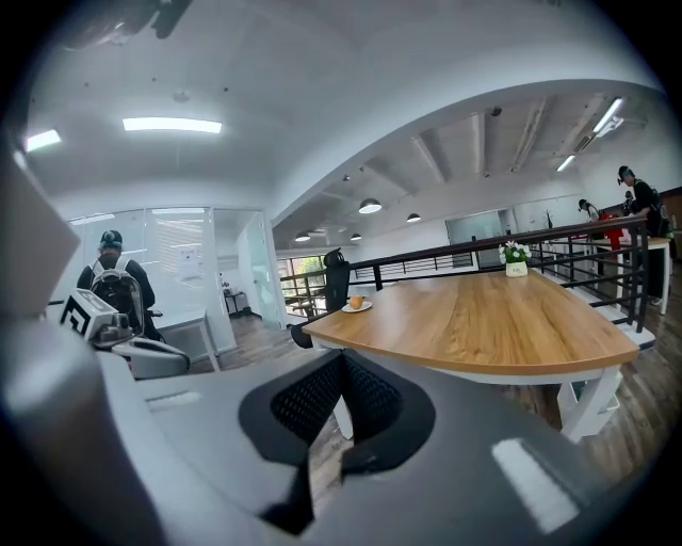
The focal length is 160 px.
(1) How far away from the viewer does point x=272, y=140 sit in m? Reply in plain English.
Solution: Depth: 2.26 m.
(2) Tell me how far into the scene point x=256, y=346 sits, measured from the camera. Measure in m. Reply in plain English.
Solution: Roughly 2.22 m from the viewpoint.
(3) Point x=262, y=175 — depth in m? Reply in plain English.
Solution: 2.78 m or so.
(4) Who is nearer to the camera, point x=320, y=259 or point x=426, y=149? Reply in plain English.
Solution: Point x=426, y=149 sits closer.
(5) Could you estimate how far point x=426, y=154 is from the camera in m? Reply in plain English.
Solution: Around 3.21 m.
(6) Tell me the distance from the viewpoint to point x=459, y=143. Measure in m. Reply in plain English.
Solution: Around 2.72 m.
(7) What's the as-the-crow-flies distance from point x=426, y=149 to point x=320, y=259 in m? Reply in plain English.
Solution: Estimated: 4.89 m.
